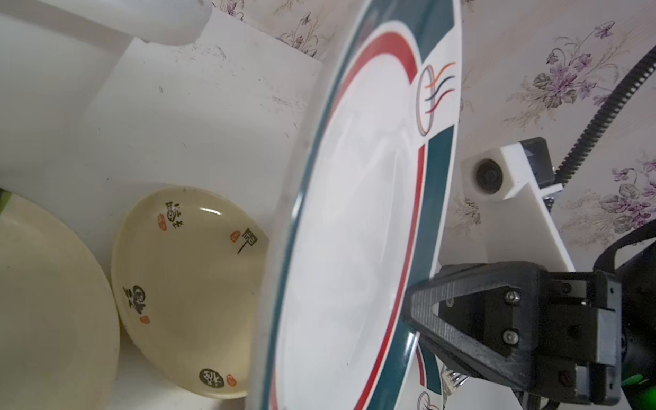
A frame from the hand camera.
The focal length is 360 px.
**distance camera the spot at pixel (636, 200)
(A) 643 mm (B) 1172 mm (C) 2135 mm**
(A) 643 mm

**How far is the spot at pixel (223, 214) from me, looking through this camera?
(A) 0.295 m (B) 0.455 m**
(A) 0.295 m

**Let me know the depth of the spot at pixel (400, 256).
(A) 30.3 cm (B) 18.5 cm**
(B) 18.5 cm

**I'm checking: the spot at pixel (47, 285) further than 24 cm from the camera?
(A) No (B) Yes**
(A) No

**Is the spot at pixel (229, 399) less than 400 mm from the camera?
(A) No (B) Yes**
(B) Yes

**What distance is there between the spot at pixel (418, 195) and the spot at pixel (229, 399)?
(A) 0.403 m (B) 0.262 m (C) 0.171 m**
(C) 0.171 m

